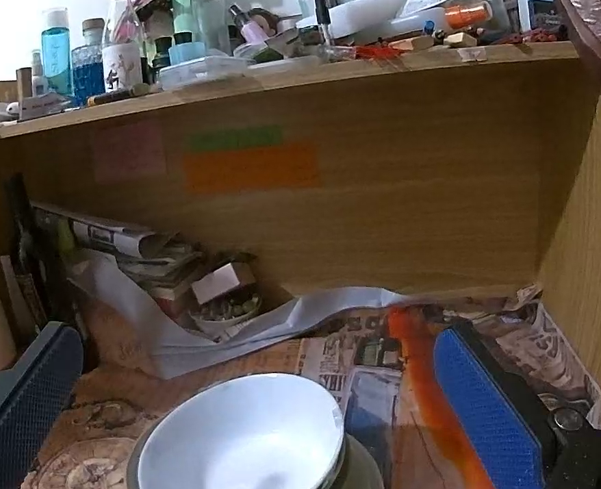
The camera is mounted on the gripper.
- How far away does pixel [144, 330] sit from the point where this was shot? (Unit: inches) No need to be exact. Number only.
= 22
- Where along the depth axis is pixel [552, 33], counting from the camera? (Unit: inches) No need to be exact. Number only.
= 11
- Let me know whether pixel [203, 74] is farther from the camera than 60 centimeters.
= nope
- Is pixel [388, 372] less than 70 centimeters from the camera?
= yep
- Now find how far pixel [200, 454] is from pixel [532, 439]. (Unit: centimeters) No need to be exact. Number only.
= 30
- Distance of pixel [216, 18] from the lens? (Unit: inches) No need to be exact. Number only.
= 18
